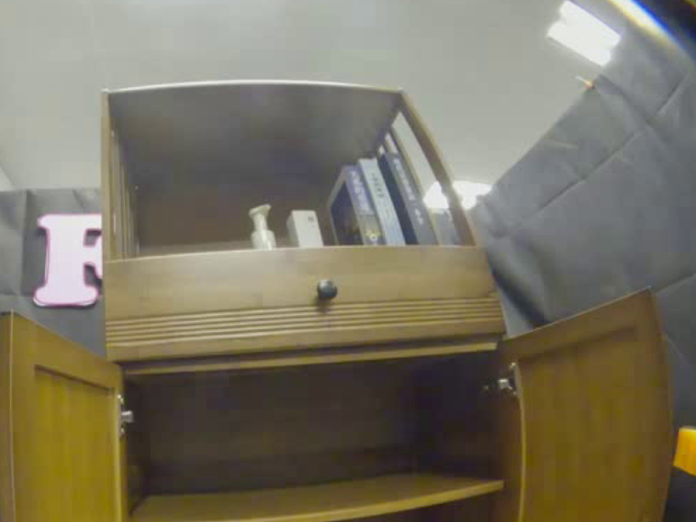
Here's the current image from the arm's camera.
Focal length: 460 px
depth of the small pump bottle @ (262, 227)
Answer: About 95.1 centimetres.
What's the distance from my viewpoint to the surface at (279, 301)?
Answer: About 60.9 centimetres.
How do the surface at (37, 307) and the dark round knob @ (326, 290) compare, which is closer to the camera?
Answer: The dark round knob @ (326, 290).
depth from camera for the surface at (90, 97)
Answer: About 230.7 centimetres.
